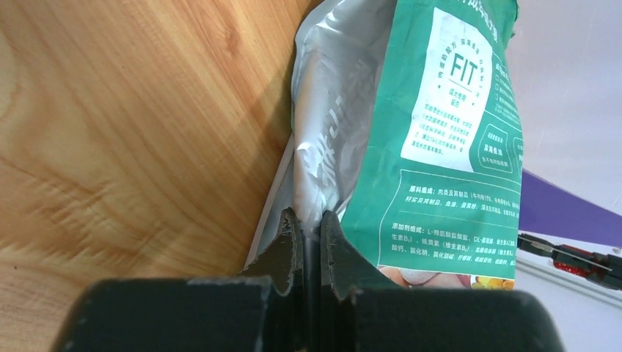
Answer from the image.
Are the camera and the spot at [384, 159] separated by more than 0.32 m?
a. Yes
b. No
b

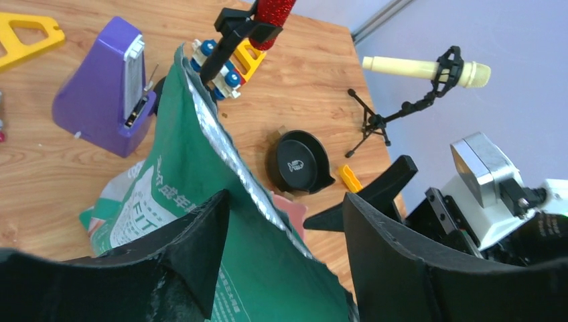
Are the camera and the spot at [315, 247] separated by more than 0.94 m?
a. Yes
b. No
b

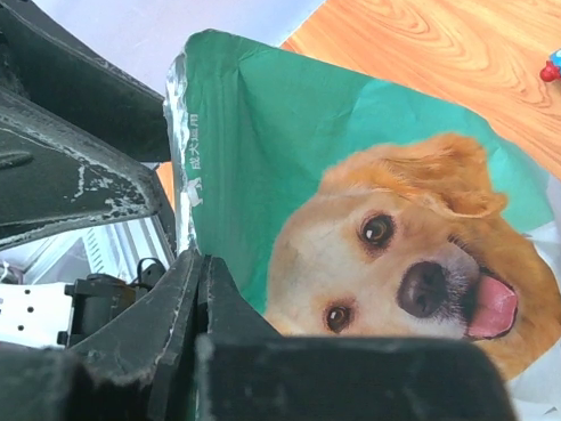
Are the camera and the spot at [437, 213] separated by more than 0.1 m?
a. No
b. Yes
b

